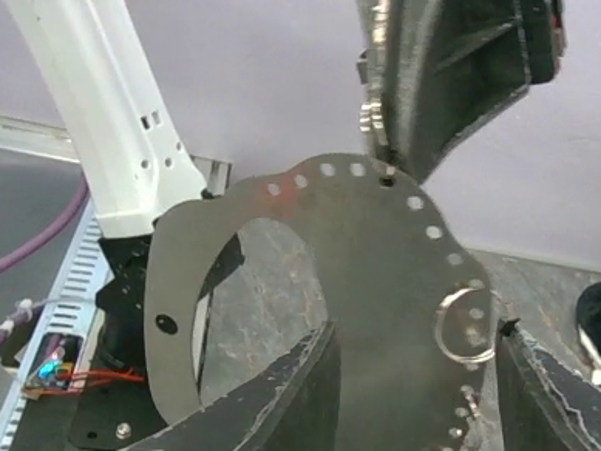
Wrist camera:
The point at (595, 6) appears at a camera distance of 705 mm.
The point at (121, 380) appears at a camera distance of 530 mm.
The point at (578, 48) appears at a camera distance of 731 mm.
